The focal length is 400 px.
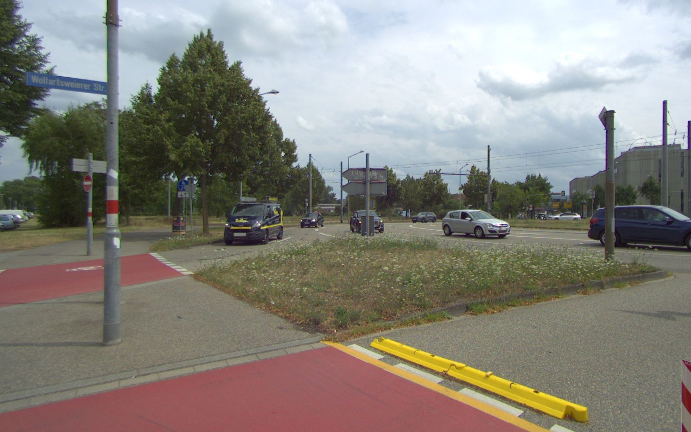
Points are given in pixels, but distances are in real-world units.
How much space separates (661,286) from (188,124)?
23.3 meters

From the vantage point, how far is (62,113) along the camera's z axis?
33.5 meters

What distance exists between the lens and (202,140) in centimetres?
2098

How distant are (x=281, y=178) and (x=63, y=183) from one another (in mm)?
20568

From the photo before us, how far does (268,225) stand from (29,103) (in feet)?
40.4

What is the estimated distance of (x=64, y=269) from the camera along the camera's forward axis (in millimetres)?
10169

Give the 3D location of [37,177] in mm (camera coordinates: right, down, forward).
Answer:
(-28480, -3426, 37209)

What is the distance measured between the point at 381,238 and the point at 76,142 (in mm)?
32109

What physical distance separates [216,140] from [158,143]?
3009 millimetres

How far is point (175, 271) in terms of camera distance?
9550 millimetres

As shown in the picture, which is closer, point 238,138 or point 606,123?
point 606,123

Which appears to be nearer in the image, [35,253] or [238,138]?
[35,253]

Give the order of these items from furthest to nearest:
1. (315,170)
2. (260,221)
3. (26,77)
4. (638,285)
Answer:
(315,170) → (260,221) → (638,285) → (26,77)

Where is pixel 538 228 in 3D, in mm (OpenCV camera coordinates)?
(12257, 751, 25003)

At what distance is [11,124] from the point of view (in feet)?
57.2

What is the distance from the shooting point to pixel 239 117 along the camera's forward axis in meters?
21.8

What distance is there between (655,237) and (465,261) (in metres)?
11.8

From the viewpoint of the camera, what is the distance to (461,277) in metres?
7.04

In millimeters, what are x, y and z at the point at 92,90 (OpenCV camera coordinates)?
(-4091, -1948, 6456)

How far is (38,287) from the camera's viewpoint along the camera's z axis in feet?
25.5

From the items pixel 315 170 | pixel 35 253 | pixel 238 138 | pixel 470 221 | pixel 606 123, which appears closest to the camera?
pixel 606 123

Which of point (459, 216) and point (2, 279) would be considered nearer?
point (2, 279)

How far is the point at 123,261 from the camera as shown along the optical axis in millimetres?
11794
